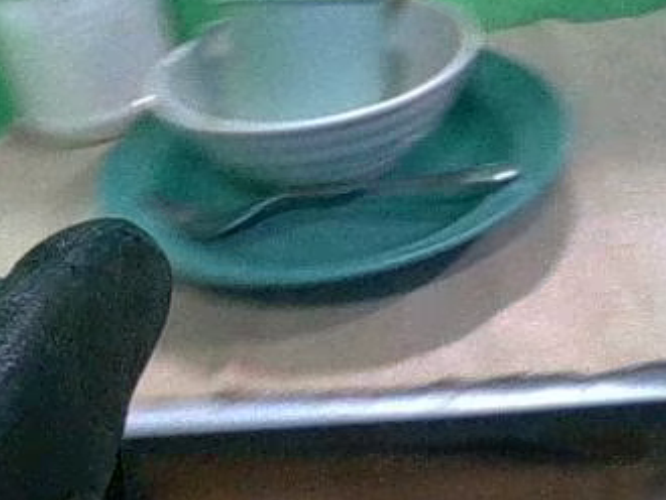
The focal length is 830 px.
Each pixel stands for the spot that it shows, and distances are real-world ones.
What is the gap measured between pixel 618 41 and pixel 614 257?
0.740ft

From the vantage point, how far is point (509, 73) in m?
0.425

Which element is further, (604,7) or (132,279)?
(604,7)

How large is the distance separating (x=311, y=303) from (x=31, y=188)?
0.215 metres

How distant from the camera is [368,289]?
1.171 ft

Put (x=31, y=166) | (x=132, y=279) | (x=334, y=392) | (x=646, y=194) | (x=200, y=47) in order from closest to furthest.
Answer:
(x=132, y=279) < (x=334, y=392) < (x=646, y=194) < (x=200, y=47) < (x=31, y=166)

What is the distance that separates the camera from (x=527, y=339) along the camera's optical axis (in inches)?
12.46

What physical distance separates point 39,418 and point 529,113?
355mm

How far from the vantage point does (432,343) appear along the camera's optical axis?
325 mm

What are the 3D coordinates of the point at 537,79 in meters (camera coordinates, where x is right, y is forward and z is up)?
(0.102, 0.402, 0.085)

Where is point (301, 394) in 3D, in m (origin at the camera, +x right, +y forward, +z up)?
(-0.012, 0.319, -0.055)

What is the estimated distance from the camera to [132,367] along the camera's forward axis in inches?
3.69

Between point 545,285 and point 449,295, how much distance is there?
4.0 cm

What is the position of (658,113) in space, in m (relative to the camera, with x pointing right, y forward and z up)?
(0.175, 0.433, 0.073)

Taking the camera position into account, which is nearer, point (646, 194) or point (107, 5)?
point (646, 194)

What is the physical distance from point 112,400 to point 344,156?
27.7 cm

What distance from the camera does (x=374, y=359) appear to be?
32.5 centimetres

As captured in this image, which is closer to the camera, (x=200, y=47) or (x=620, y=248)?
(x=620, y=248)

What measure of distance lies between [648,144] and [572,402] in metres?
0.178

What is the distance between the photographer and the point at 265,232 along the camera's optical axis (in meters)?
0.390

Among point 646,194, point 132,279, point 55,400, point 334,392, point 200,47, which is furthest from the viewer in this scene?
point 200,47

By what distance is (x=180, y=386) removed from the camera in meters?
0.332

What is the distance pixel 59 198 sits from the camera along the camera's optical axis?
46.4cm
